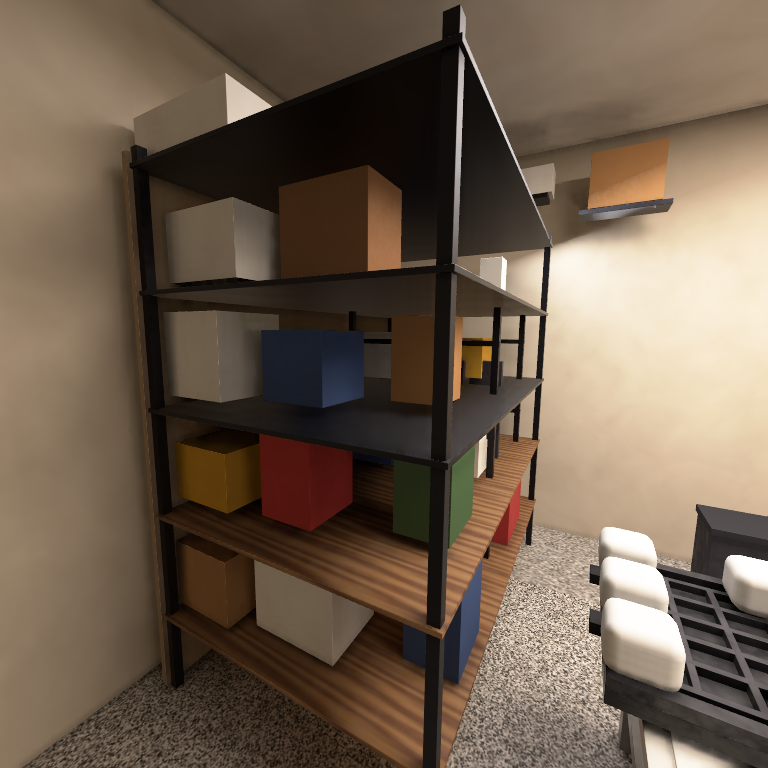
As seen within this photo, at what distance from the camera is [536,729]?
152.5 centimetres

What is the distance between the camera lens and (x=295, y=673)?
1.36 m

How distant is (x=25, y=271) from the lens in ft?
4.21

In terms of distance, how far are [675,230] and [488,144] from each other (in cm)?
209.7

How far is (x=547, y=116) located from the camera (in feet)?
7.78

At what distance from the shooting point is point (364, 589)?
44.30 inches

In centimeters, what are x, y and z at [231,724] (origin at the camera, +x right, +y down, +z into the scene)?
(-63.2, 141.0, 153.3)

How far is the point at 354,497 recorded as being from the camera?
1758 millimetres

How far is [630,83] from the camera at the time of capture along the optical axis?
6.738ft

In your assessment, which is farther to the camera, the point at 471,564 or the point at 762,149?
the point at 762,149

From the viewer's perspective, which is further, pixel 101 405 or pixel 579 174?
pixel 579 174

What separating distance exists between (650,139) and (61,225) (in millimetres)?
3377

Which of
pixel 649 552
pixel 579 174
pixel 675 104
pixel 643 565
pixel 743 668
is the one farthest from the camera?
pixel 579 174

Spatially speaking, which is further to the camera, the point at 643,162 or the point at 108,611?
the point at 643,162

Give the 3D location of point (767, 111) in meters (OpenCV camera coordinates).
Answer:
(2.307, -1.639, 2.226)

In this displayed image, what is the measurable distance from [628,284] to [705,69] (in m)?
1.18

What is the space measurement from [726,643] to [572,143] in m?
3.02

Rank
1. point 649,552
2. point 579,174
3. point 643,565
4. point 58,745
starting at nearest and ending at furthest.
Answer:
point 643,565 → point 649,552 → point 58,745 → point 579,174

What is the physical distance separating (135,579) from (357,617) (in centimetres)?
103.8

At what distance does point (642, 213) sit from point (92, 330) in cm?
311.3

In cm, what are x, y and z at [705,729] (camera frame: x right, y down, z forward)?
(68.5, 73.6, 78.9)

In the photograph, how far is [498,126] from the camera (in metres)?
1.09

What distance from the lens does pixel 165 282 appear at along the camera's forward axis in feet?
5.06
